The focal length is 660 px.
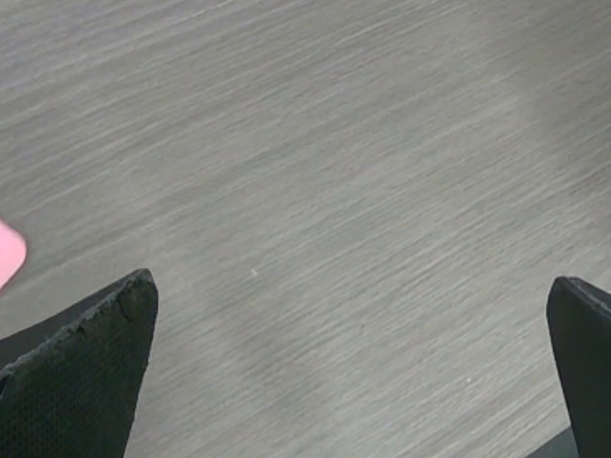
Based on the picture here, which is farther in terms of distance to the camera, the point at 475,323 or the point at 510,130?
the point at 510,130

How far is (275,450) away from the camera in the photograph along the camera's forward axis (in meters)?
0.366

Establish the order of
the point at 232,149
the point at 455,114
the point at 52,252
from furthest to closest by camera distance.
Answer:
the point at 455,114, the point at 232,149, the point at 52,252

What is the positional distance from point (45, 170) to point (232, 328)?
13.4cm

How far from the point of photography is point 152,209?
1.240ft

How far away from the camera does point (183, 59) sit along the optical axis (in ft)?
1.296

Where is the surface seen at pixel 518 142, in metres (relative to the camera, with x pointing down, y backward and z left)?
(-0.057, -0.420, -0.141)

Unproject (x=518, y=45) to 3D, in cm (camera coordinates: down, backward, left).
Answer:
(-12.6, -43.2, -14.6)

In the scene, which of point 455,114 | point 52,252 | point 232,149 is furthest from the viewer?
point 455,114

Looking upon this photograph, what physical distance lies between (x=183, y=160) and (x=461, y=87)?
0.184 meters

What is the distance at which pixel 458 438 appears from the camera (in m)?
0.382

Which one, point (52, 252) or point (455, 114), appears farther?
point (455, 114)

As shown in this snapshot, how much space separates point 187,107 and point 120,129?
0.129ft

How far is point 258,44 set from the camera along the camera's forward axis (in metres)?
0.404

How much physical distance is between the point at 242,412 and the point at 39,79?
0.218 m

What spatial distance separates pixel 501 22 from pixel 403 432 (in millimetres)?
276

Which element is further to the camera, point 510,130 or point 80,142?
point 510,130

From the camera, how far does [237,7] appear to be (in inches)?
15.97

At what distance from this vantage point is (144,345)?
0.481 ft

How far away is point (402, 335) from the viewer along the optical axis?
387mm

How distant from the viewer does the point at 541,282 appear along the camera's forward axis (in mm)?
406

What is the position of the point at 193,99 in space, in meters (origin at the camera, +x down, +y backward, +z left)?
(-0.077, -0.392, 0.065)

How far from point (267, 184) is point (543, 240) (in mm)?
181
